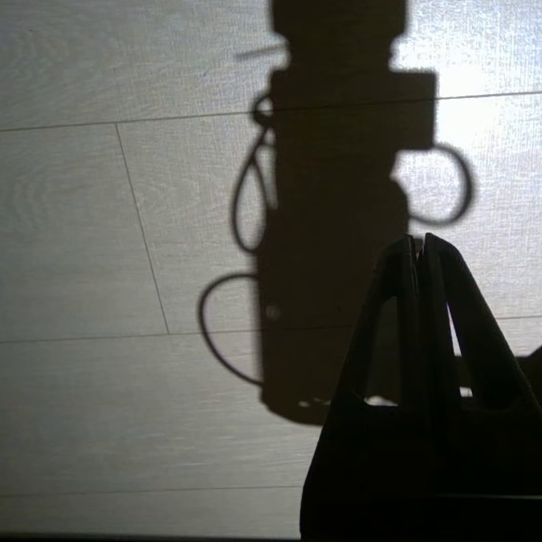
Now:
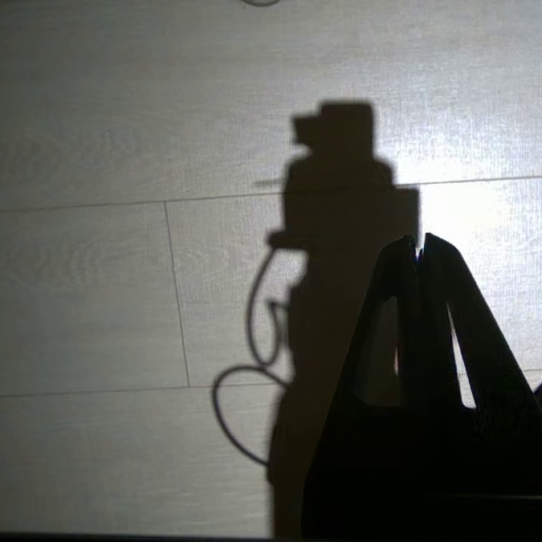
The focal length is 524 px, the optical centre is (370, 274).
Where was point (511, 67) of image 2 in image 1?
out of view
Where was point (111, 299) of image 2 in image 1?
[67, 240]
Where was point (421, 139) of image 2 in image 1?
[432, 40]
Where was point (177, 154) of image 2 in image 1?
[124, 62]
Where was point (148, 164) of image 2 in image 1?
[89, 75]
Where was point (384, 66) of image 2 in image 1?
out of view
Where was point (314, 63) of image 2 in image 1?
out of view
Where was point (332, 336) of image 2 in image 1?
[326, 279]
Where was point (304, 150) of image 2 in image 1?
[284, 55]
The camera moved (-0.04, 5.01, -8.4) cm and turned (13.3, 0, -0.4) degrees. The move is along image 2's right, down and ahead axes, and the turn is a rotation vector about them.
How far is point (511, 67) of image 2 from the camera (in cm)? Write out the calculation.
Match in image 1: out of view, so can't triangulate
Depth ~ 49.6 cm
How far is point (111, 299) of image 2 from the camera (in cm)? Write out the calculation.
Match in image 1: (67, 240)
Lens distortion: small
Without the rotation = (67, 240) rotated by (-13.3, 0, 0.4) degrees = (63, 360)
Disparity in y = 360 - 299 = 61 px
Pixels from centre = 360 - 274 = 86 px
Depth = (focal length * move down - pixels from centre * move ahead) / disparity = (524 * 5.01 - 86 * (-8.4)) / 61 = (2625.24 - (-722.4)) / 61 = 3347.64 / 61 = 54.9 cm
